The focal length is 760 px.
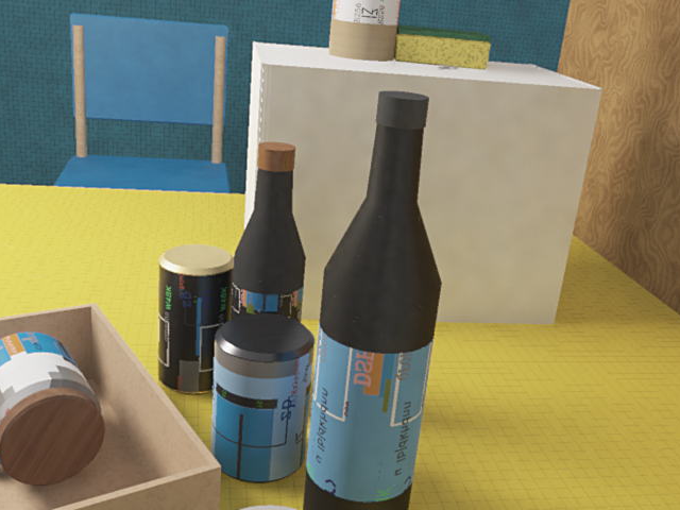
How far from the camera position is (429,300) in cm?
46.7

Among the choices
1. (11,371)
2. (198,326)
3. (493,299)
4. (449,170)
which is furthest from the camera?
(493,299)

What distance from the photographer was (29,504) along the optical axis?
528 mm

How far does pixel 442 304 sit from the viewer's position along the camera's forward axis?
0.87 meters

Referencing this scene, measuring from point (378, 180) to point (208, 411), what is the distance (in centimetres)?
30.5

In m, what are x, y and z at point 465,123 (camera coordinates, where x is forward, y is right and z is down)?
(0.796, 0.131, -0.137)

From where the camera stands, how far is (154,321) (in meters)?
0.81

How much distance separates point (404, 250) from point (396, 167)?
0.05 metres

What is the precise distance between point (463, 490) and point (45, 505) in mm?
305

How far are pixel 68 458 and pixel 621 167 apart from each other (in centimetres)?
86.5

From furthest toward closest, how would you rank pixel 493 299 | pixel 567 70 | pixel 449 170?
pixel 567 70 → pixel 493 299 → pixel 449 170

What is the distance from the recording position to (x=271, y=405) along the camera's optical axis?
1.799 feet

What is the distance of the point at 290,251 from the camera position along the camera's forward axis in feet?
2.03

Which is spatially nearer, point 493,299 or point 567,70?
point 493,299

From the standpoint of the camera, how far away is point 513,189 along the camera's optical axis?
32.70 inches

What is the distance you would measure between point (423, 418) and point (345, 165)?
273 millimetres

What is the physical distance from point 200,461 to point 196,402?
19.2cm

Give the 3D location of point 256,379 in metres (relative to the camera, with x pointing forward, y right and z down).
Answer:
(0.540, -0.059, 0.088)

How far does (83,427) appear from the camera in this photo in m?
0.54

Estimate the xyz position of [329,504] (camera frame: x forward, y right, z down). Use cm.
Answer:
(51.2, -0.7, 16.7)

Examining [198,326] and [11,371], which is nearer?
[11,371]

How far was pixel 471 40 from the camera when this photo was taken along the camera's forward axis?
867mm

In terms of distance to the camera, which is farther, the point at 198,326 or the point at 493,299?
the point at 493,299
